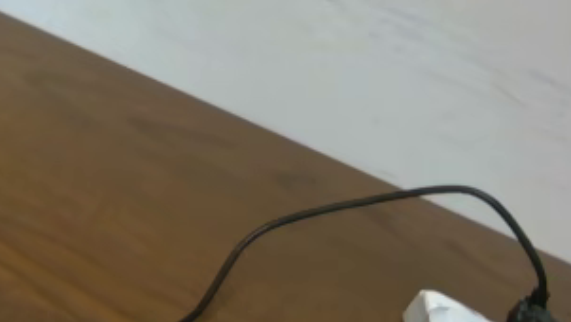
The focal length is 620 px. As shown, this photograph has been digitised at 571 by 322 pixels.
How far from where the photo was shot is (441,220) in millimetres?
614

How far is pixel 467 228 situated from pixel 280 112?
21.1 centimetres

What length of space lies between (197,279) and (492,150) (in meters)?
0.35

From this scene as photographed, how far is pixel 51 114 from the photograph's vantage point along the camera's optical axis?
479 mm

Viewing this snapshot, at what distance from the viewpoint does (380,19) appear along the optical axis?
577 millimetres

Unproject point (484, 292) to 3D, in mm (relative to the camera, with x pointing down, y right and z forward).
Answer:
(107, 158, 529)

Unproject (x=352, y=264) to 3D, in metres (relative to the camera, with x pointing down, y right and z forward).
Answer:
(0.078, 0.049, 0.481)

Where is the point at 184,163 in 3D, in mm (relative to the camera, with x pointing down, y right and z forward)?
(2, -84, 500)

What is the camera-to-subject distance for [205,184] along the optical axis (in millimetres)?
487

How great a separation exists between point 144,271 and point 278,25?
0.30m

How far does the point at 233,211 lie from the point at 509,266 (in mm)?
276

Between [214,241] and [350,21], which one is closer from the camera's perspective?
[214,241]

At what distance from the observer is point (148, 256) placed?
381 millimetres

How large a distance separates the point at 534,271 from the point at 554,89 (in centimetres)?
16.5

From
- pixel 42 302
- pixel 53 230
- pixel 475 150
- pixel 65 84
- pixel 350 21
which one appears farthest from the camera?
pixel 475 150

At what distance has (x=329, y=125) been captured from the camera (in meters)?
0.62

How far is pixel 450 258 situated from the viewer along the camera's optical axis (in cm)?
55.7

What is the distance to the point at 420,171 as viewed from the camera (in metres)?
0.64

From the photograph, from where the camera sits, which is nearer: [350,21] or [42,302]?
[42,302]

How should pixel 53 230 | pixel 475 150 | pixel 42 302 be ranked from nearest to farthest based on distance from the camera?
pixel 42 302 → pixel 53 230 → pixel 475 150

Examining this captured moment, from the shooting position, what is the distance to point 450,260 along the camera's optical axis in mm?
554

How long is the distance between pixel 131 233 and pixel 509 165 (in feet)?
1.28
